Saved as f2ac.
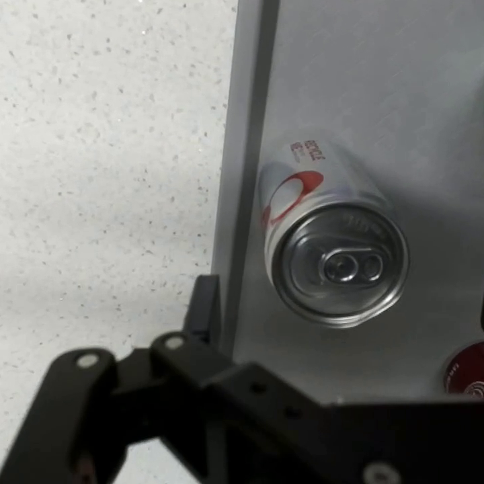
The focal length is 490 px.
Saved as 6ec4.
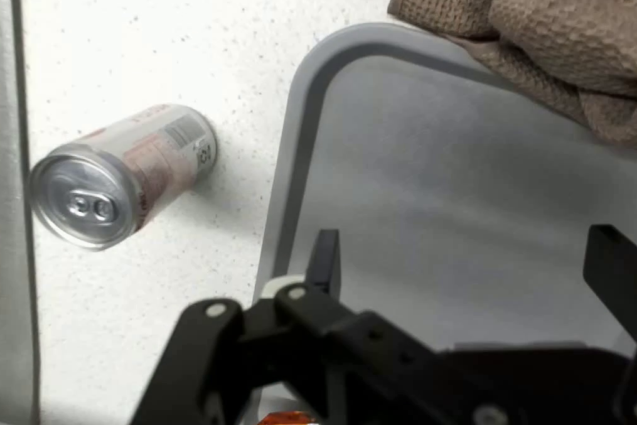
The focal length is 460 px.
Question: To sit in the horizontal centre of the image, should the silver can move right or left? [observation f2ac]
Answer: left

